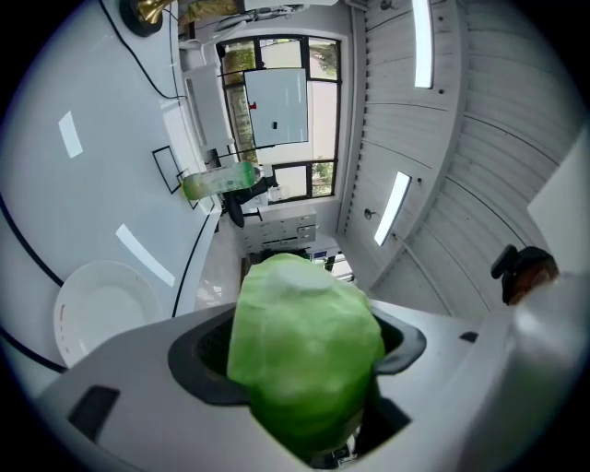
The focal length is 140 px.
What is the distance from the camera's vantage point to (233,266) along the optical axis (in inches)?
97.81

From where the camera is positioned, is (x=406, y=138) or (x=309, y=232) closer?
(x=406, y=138)

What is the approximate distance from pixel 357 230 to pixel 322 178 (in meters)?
1.57

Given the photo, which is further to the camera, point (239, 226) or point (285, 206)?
point (285, 206)

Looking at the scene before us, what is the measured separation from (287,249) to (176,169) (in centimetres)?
343.3

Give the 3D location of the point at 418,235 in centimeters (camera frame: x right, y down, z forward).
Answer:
(173.1, 0.2, 162.6)

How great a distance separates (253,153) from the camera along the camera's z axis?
2595mm

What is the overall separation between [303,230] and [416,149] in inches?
102.09

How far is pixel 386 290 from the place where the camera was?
2494 millimetres

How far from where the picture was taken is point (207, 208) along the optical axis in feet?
1.31

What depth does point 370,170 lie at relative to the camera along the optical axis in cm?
237.8

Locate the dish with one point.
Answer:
(102,310)

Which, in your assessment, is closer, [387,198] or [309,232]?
[387,198]

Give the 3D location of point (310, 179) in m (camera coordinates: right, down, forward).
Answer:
(0.311, -1.321, 3.134)

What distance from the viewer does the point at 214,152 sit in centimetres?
212.8

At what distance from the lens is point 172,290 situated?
19.9cm

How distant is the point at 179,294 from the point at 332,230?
13.693ft

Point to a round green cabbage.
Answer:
[304, 350]

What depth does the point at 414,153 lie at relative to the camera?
1.36 meters
